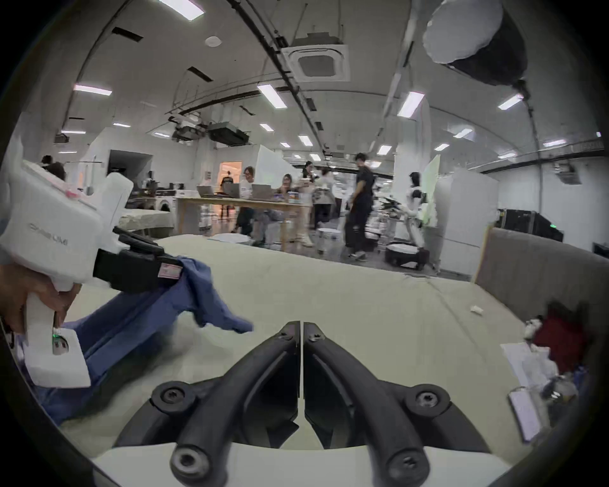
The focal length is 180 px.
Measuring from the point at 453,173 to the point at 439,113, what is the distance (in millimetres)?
4712

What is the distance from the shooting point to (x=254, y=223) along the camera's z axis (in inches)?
104.58

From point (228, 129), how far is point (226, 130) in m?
0.075

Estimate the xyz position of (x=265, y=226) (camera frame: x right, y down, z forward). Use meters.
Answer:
(-0.592, -0.264, 2.666)

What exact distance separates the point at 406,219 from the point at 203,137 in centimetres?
790.7

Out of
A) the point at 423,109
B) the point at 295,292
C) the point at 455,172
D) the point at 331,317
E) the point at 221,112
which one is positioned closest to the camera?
the point at 331,317

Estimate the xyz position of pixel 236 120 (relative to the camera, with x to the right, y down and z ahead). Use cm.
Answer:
(-310.2, -559.2, 656.5)

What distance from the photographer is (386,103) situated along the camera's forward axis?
381.1 centimetres

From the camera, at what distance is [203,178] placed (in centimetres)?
657.6

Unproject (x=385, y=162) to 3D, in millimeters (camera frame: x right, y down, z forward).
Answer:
(3724, -3728, 7254)

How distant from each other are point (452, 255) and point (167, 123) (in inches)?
374.33

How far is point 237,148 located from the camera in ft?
21.768

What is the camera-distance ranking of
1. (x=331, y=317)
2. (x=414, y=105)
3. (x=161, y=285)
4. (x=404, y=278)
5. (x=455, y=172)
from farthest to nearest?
1. (x=414, y=105)
2. (x=455, y=172)
3. (x=404, y=278)
4. (x=331, y=317)
5. (x=161, y=285)

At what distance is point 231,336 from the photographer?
1.089ft

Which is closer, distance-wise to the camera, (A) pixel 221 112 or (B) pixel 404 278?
(B) pixel 404 278

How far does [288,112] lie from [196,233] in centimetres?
658.1

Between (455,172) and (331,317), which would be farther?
(455,172)

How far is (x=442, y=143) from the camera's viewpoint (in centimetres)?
513.8

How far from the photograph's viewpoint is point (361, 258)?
290.2 centimetres

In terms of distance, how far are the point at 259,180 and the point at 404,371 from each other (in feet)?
24.549

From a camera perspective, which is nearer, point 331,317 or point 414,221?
point 331,317

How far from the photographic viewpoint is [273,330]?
378mm

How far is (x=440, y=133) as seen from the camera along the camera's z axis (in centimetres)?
475.6
